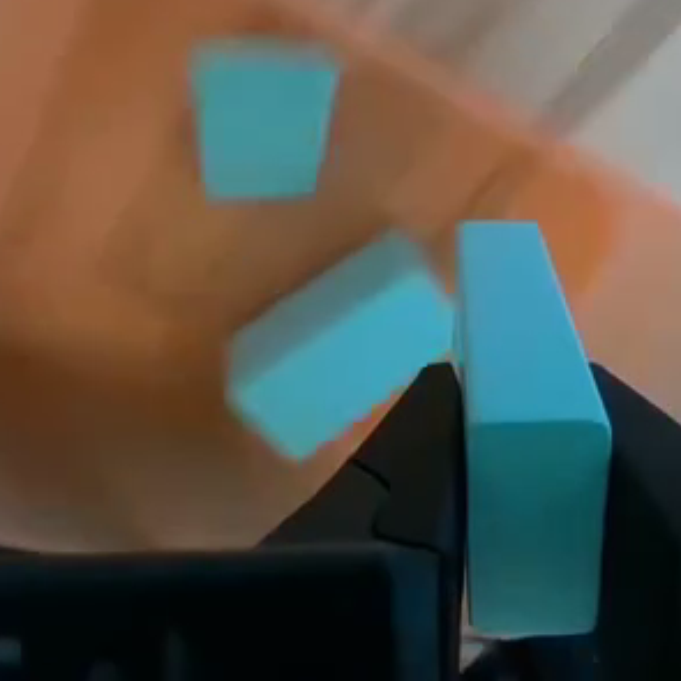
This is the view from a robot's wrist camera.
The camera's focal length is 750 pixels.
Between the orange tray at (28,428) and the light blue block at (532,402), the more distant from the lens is the orange tray.
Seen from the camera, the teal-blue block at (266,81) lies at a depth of 0.18 m.
